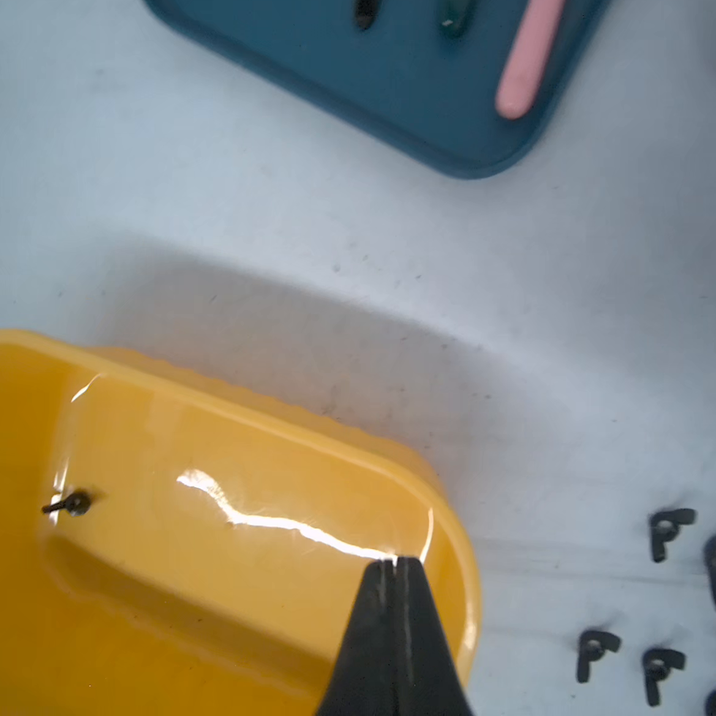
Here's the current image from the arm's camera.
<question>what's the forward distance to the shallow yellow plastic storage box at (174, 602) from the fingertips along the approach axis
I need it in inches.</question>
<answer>3.2</answer>
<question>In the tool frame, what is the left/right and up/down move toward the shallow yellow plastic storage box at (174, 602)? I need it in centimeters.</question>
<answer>12.5 to the left, 13.0 down</answer>
